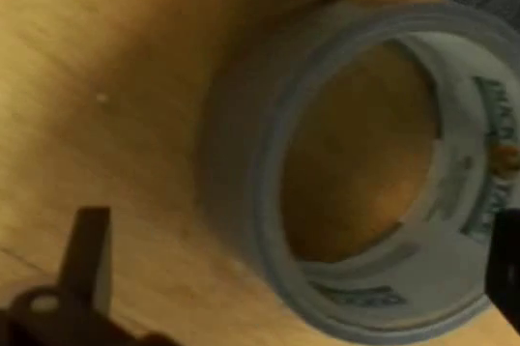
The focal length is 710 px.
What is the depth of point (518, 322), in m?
0.149
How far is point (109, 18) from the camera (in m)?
0.207
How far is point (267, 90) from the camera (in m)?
0.177
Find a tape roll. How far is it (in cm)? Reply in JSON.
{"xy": [391, 296], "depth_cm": 20.5}
